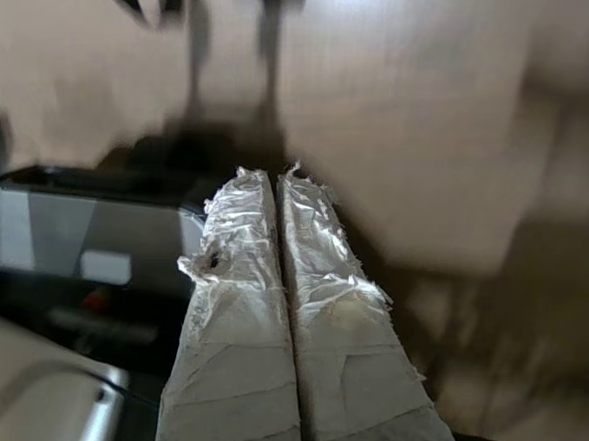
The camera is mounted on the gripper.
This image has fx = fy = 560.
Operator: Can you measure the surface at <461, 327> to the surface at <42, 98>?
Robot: 26.4 inches
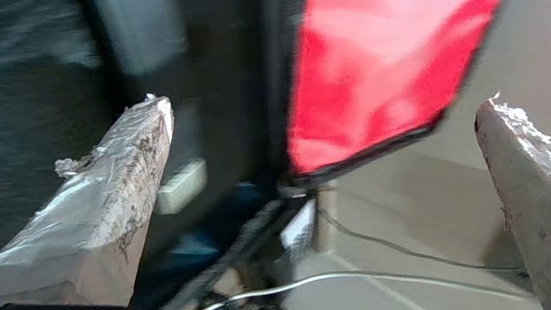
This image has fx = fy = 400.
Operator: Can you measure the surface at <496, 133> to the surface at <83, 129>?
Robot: 5.9 inches
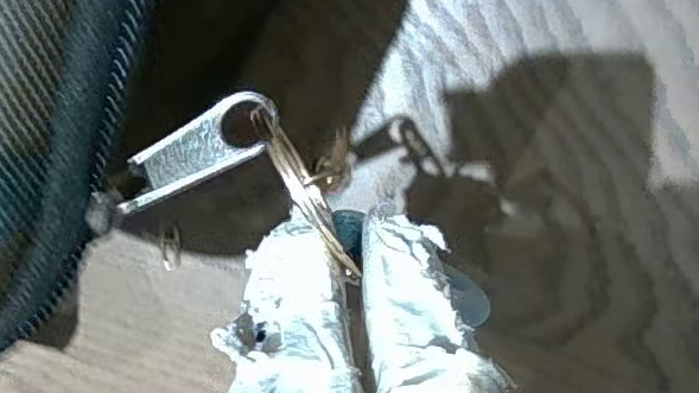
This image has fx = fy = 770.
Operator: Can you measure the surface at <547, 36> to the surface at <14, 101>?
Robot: 8.1 inches
